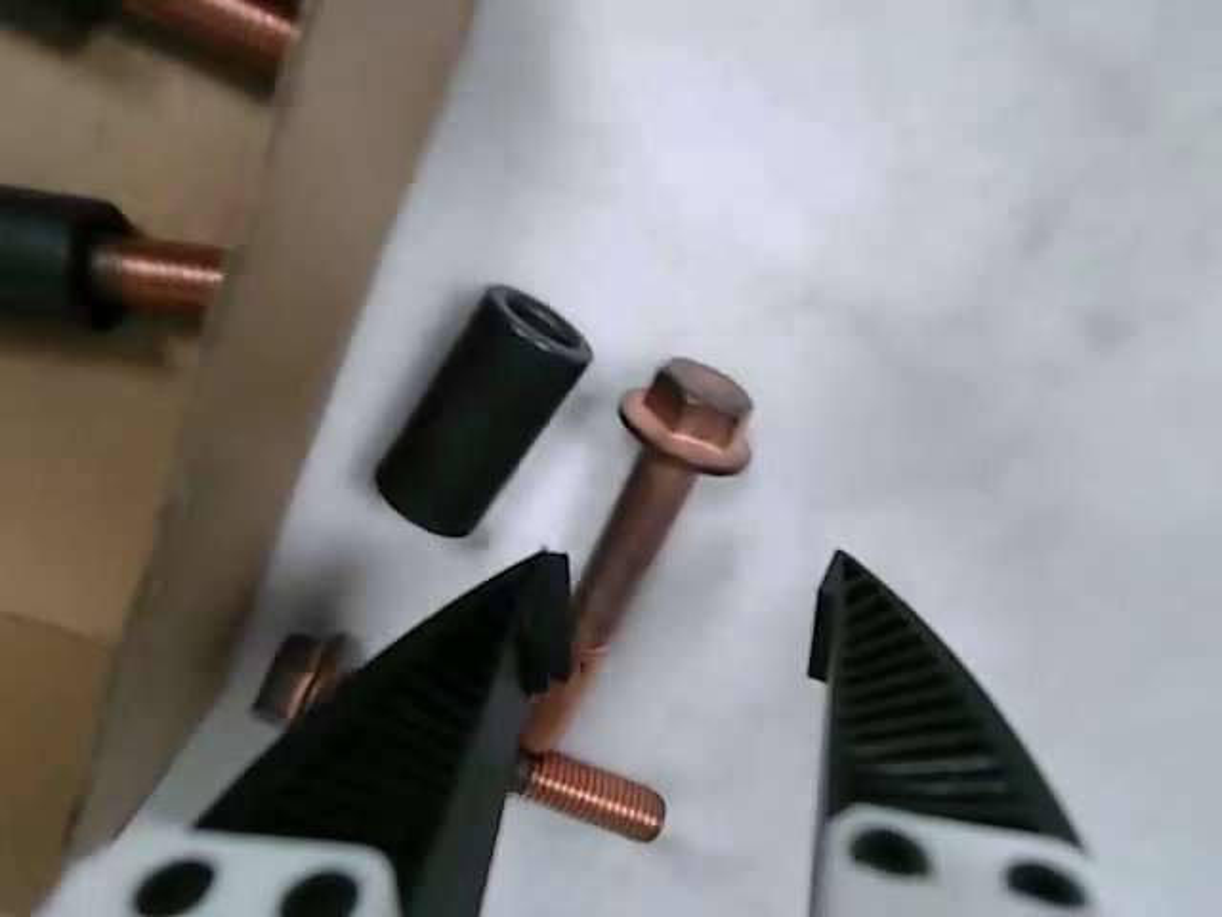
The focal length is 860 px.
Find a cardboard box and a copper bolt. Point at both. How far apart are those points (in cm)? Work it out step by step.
Cardboard box: at (155, 449), depth ≈ 14.4 cm
Copper bolt: at (149, 276), depth ≈ 12.3 cm
Gap across the image ≈ 2.7 cm
Depth gap = 14.4 - 12.3 = 2.1 cm
Straight-line distance = √(gap across the image² + depth gap²) = √(2.7² + 2.1²) = 3.4 cm
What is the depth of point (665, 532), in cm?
13.5
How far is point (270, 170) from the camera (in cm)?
8.1
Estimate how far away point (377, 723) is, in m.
0.10
